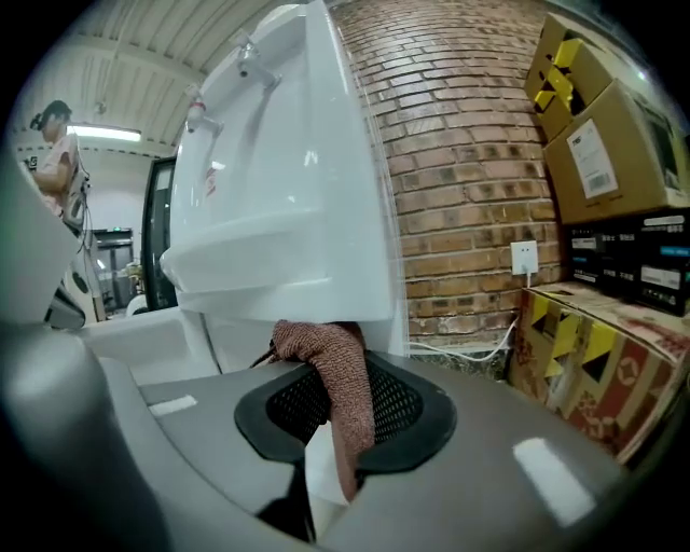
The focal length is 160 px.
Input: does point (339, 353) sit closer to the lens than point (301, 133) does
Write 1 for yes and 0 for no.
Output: 1
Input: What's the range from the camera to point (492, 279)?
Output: 355 millimetres
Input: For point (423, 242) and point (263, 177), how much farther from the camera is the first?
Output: 301 millimetres
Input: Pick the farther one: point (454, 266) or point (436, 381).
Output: Point (454, 266)
